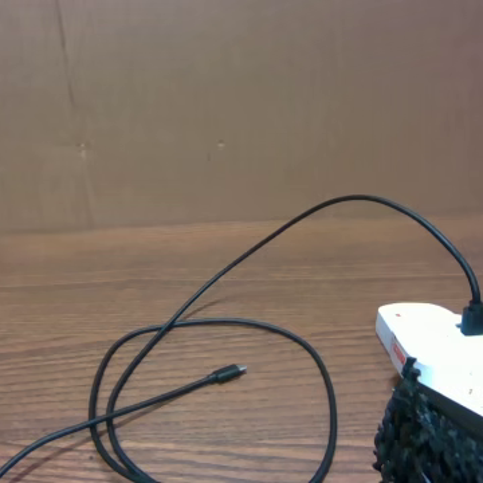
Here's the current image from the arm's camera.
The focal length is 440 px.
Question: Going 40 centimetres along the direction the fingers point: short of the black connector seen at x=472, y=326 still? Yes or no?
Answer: no

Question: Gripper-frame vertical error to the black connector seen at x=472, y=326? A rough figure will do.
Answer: Shift 0.10 metres down.

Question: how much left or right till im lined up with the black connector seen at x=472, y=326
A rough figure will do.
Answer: From here, 0.19 metres to the right.

